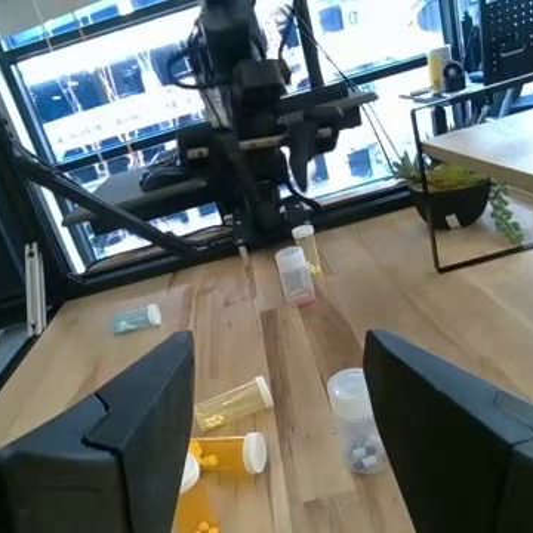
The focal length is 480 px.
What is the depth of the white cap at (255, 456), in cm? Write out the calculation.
Real size ~ 2.7 cm
Edges: (255, 433), (255, 474)
Size in the image = 474 - 433 = 41 px
Distance from the camera = focal length * real size / size in the image = 480 * 2.7 / 41 = 31.6 cm
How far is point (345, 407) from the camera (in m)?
0.288
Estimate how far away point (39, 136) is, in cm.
321.8
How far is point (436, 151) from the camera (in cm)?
44.4
